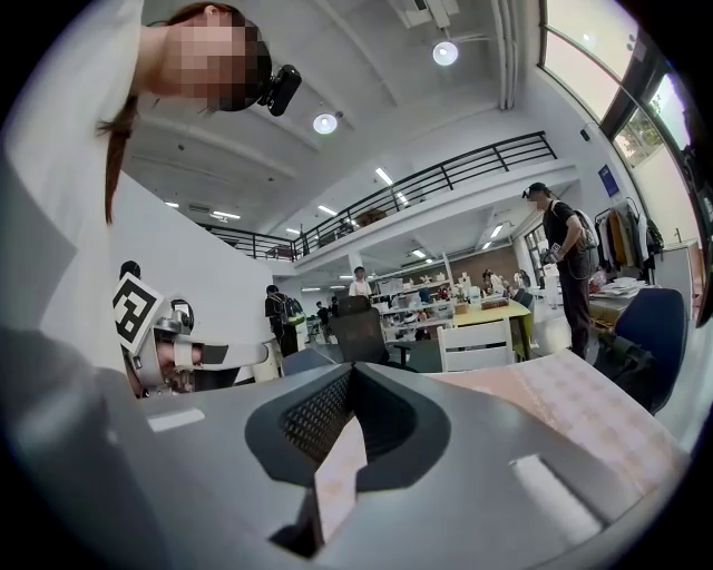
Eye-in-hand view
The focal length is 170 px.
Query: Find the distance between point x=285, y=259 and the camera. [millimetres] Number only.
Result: 5522
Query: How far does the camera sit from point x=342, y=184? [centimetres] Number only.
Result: 560.2
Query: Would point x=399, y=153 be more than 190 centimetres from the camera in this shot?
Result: yes
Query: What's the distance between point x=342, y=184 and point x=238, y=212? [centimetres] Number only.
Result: 466.3
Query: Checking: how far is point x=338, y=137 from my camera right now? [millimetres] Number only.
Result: 4159
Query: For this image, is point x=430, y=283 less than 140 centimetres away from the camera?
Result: no
